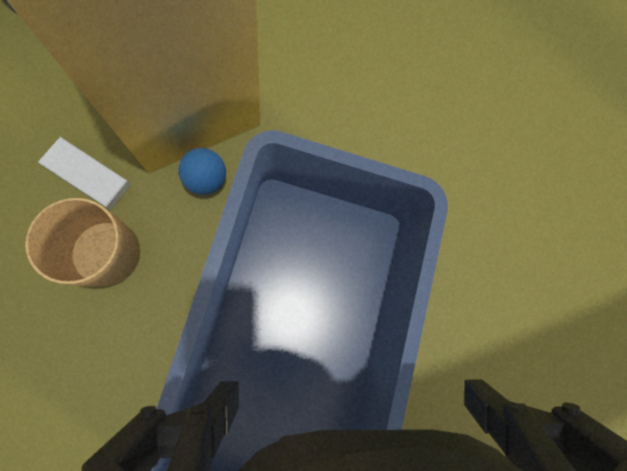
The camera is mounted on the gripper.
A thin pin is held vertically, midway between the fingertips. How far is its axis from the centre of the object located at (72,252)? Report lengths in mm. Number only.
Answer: 150
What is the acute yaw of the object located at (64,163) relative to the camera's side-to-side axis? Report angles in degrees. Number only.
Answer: 33
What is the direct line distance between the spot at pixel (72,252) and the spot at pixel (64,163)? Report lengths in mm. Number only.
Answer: 59
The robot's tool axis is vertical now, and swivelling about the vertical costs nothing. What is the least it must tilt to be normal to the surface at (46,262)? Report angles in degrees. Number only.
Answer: 89
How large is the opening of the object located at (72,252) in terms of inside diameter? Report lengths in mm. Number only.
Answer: 44
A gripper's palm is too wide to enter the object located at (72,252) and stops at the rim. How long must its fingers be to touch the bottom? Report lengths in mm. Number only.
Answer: 45
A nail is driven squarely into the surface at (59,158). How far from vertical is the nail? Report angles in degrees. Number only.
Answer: 0
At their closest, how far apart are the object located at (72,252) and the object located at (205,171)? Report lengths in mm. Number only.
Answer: 43
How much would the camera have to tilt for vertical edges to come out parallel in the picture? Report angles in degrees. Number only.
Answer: 77
